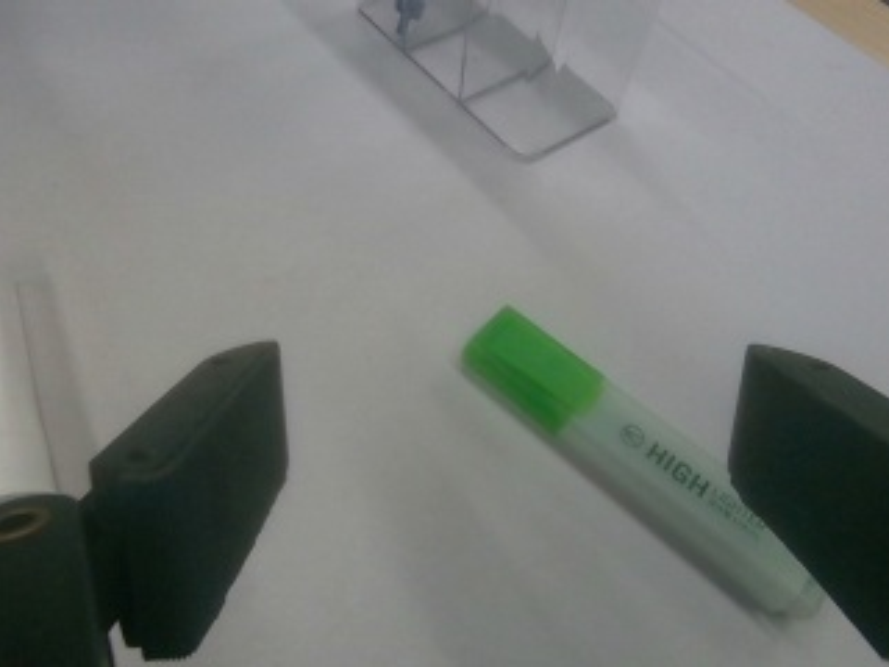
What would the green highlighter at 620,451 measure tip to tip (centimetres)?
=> My estimate is 12.2 centimetres.
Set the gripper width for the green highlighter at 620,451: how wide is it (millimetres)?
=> Around 27 millimetres, I'd say.
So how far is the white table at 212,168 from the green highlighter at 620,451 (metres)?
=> About 0.182 metres, straight-line.
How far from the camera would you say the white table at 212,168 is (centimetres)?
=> I'd estimate 23.3 centimetres.
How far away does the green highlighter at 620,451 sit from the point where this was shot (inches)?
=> Maybe 6.8 inches.
